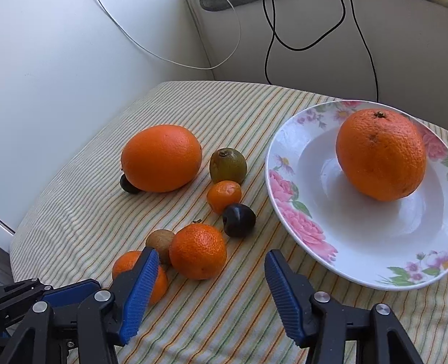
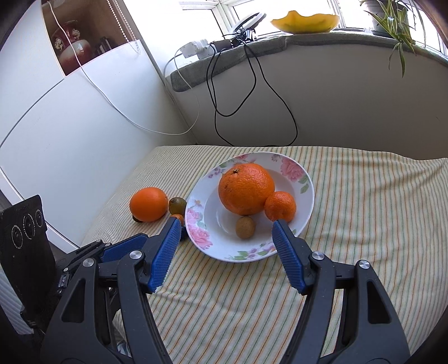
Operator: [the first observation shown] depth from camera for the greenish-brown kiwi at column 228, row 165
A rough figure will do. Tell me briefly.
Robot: Roughly 18cm from the viewpoint.
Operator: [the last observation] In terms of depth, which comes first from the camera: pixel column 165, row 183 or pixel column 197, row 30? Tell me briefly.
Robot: Should be pixel column 165, row 183.
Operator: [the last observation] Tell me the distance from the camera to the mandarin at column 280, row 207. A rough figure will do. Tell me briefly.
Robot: Approximately 18cm.
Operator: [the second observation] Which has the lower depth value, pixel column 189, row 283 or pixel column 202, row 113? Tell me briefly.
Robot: The nearer one is pixel column 189, row 283.
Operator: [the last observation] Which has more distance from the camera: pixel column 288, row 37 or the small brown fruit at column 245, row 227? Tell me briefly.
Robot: Pixel column 288, row 37, I'd say.
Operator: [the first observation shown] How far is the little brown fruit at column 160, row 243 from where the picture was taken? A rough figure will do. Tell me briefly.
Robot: It's roughly 15cm from the lens.
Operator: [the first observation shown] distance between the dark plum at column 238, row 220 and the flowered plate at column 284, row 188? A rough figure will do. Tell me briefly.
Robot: I get 4cm.
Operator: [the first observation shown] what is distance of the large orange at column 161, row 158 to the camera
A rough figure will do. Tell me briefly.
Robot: Around 18cm.
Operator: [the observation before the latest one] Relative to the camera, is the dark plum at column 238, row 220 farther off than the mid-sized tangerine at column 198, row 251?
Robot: Yes.
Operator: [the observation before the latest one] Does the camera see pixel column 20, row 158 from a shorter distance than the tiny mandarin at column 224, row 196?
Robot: No.
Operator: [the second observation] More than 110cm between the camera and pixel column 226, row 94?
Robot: No.
